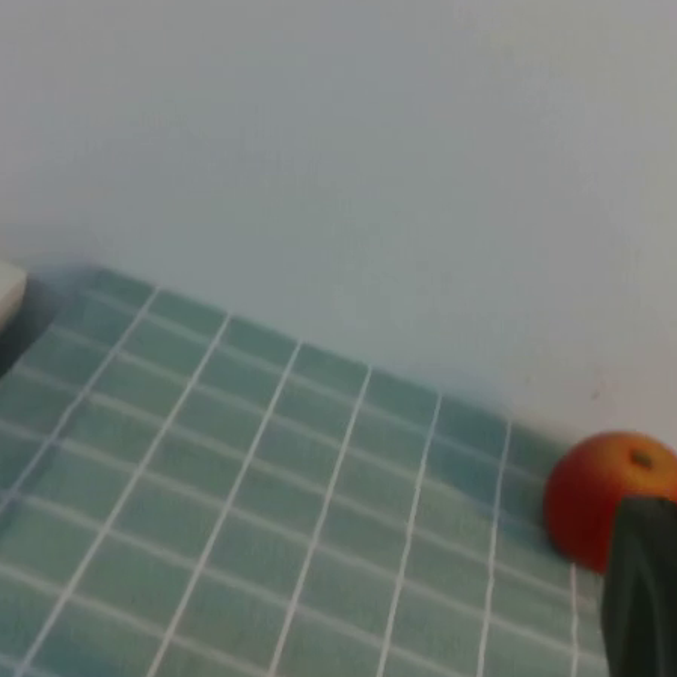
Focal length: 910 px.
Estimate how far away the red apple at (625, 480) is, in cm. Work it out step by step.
Real size ≈ 8.4 cm
Opposite edges: (550, 539), (668, 448)
Size in the image = √((668 − 550)² + (539 − 448)²) = 149 px
Distance = focal length × real size ÷ size in the image = 910 × 8.4 ÷ 149 = 51.3 cm
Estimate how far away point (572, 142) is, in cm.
50.5
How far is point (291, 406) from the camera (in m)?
0.559
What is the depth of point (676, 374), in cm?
57.7
